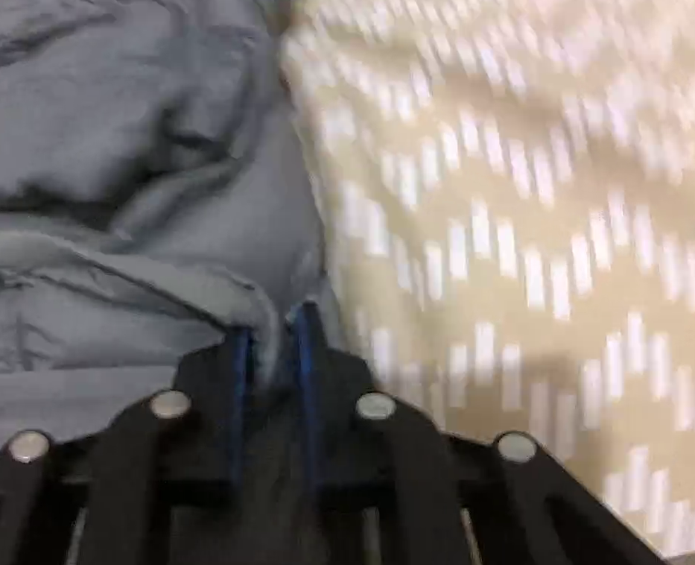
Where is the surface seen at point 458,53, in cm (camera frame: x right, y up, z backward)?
(4.0, 7.5, -13.8)

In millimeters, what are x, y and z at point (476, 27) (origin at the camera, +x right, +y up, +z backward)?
(52, 91, -146)

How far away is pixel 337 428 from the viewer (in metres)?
0.082

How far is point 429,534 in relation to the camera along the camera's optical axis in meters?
0.058

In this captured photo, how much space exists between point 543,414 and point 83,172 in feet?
0.454

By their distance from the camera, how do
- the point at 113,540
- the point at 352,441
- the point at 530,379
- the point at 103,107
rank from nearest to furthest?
the point at 113,540
the point at 352,441
the point at 530,379
the point at 103,107

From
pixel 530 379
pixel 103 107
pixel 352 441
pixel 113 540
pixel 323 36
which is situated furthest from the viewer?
pixel 323 36

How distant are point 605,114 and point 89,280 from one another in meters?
0.161

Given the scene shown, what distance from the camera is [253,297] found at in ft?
0.365

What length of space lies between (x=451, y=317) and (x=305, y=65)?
0.099 metres

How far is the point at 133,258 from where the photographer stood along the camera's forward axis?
0.355 ft

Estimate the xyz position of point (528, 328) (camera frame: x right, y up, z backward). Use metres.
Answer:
(0.043, -0.012, -0.103)

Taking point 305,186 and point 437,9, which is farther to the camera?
point 437,9

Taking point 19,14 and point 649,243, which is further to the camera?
point 19,14

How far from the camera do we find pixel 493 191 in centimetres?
11.7

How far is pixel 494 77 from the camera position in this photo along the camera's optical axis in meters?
0.130

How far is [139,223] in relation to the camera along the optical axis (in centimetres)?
12.2

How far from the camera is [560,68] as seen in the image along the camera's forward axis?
5.12 inches

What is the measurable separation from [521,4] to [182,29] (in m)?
0.134

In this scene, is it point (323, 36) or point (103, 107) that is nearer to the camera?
point (103, 107)

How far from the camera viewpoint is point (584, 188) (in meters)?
0.111

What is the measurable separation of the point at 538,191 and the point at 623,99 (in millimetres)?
50
